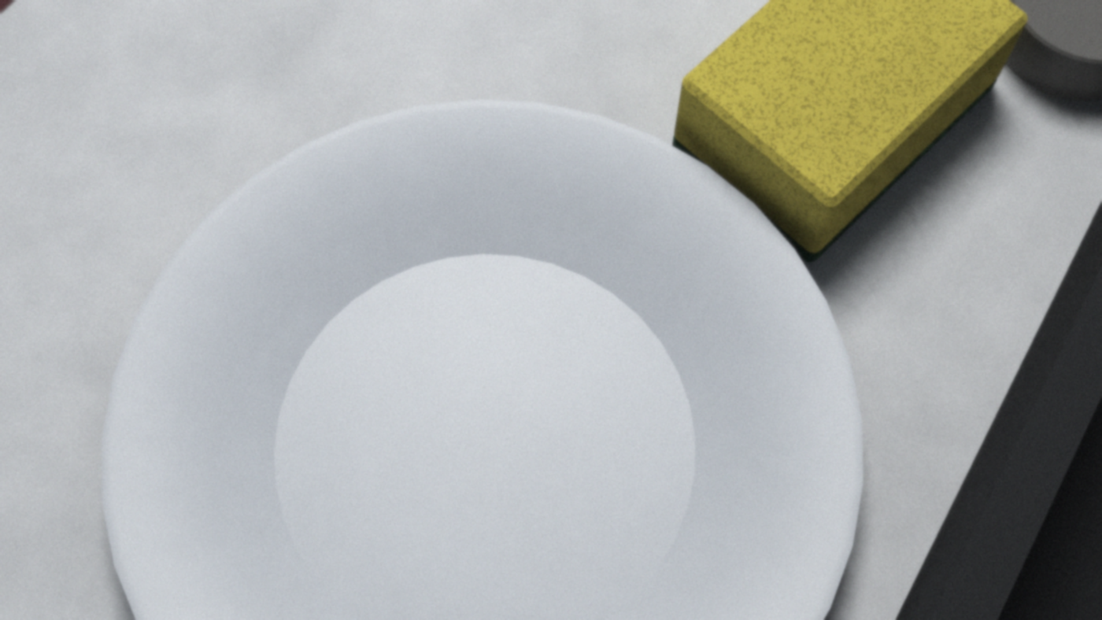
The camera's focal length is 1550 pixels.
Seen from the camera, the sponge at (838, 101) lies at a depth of 44.4 cm.
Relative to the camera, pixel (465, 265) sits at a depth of 46.3 cm.
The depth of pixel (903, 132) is 44.1 cm.
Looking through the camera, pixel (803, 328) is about 44.2 cm away.
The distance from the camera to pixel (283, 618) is 41.6 cm.
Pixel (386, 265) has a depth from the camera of 46.1 cm.
